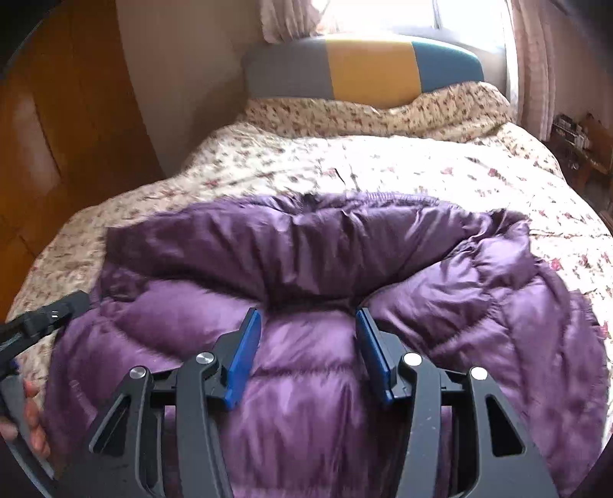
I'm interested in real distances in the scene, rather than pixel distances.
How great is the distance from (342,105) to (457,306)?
86.9cm

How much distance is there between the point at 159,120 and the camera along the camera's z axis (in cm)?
116.7

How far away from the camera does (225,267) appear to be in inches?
5.83

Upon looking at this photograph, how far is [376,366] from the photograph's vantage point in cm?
7.6

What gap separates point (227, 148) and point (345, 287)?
0.635 meters

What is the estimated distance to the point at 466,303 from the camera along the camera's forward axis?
0.332 ft

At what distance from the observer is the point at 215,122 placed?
1193mm

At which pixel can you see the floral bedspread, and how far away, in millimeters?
(364,165), 347 millimeters

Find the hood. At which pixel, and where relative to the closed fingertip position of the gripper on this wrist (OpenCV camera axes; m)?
(291,234), offset (-0.011, -0.051, 0.024)

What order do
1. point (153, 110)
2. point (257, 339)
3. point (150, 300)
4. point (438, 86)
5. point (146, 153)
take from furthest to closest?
point (146, 153) → point (153, 110) → point (438, 86) → point (150, 300) → point (257, 339)

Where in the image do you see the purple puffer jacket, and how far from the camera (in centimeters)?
(307, 307), 14.5 centimeters

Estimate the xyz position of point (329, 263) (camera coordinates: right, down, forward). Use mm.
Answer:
(13, 4, 145)

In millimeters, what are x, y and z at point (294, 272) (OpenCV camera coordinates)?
(-8, 10, 145)

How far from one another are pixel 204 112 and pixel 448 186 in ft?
4.676

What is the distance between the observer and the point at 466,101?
657 millimetres

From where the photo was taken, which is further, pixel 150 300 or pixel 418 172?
pixel 418 172

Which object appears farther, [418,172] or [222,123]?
[222,123]

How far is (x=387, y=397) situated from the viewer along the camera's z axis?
61mm

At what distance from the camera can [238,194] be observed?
33.1cm

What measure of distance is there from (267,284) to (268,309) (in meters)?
0.016
